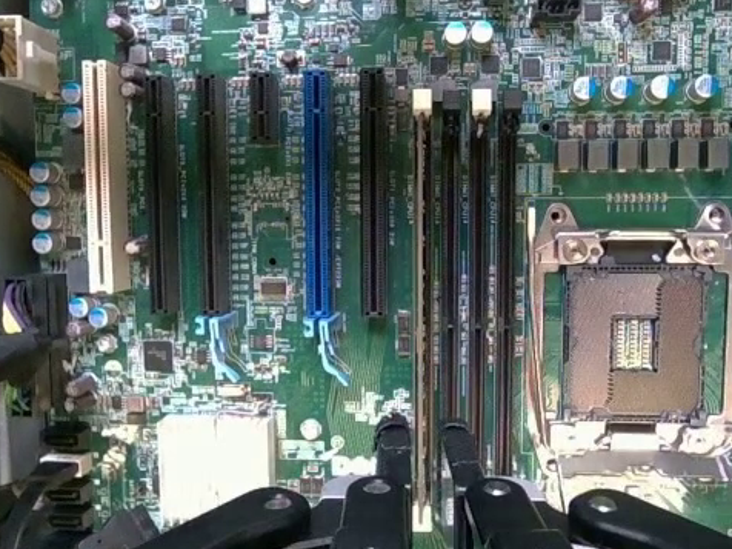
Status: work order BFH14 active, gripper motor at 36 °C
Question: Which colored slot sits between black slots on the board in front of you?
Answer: The blue slot sits between black slots on the board.

Question: Does the gap between the lens and the open CPU socket at (634, 340) exceed 50 cm? Answer yes or no.
Answer: no

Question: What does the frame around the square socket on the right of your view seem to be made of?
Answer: Shiny metal

Question: does the spot at (423, 277) sit further than 10 cm away from the lens
Answer yes or no.
Answer: yes

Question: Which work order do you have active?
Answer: The active work order is BFH14.

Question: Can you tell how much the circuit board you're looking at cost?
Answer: No, I can't tell what the board cost from this photo.

